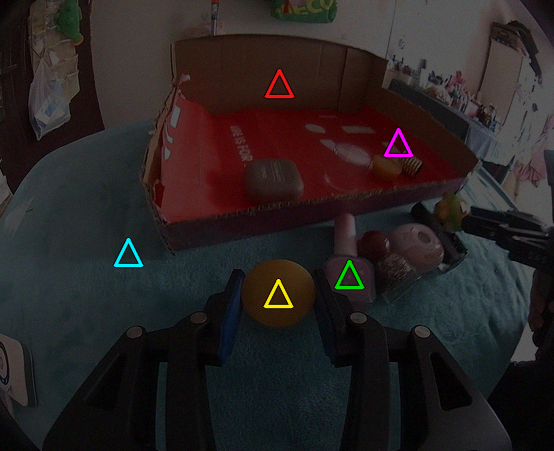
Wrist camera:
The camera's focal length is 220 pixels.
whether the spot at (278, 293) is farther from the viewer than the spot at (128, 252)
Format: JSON {"estimate": false}
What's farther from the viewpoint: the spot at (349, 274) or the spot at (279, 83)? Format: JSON {"estimate": "spot at (279, 83)"}
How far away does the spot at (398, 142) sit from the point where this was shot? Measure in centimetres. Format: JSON {"estimate_cm": 30.5}
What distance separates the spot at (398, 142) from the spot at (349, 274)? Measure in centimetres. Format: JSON {"estimate_cm": 29.1}
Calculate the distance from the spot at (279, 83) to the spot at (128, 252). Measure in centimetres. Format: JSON {"estimate_cm": 32.3}
